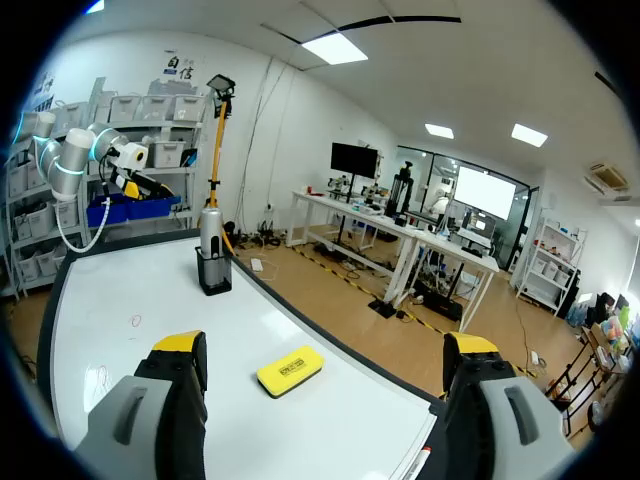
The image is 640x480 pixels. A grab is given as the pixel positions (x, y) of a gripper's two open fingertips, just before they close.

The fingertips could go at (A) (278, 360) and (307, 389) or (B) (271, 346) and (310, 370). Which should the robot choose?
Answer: A

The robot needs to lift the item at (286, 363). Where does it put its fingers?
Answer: [[280, 356], [305, 392]]

